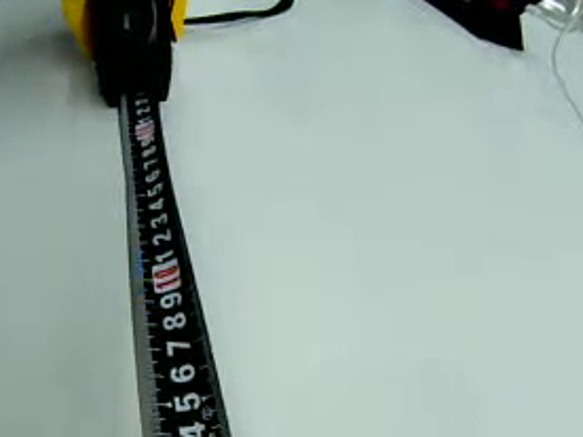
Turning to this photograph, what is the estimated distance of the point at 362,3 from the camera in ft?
1.483

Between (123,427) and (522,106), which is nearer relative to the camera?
(123,427)

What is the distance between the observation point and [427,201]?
0.759 feet

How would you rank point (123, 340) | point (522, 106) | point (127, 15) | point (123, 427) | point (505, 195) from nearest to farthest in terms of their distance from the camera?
point (123, 427) → point (123, 340) → point (127, 15) → point (505, 195) → point (522, 106)

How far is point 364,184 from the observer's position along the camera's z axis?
0.758 feet

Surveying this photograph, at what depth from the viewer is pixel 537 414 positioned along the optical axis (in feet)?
0.518

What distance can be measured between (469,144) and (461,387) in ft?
0.570

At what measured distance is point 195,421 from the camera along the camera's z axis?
0.407 ft

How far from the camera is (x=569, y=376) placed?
17.3 centimetres

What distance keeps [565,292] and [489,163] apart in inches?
3.80

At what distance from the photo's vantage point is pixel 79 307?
158 millimetres

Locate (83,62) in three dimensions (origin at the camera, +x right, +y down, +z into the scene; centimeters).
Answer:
(-14.7, -12.5, 29.7)

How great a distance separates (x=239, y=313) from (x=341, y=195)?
3.37 inches

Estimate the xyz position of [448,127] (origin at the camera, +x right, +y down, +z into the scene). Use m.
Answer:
(0.107, -0.065, 0.290)

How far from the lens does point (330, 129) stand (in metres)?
0.261

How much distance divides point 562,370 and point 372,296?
0.334 ft

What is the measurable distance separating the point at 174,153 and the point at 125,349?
114 mm

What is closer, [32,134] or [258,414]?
[258,414]

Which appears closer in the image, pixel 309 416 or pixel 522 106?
pixel 309 416

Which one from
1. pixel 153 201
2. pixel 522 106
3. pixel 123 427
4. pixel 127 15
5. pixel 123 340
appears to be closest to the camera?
pixel 123 427

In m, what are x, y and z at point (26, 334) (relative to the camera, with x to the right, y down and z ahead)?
(-0.101, 0.041, 0.145)

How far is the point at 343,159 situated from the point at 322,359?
0.119 meters

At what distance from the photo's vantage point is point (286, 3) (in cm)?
39.1
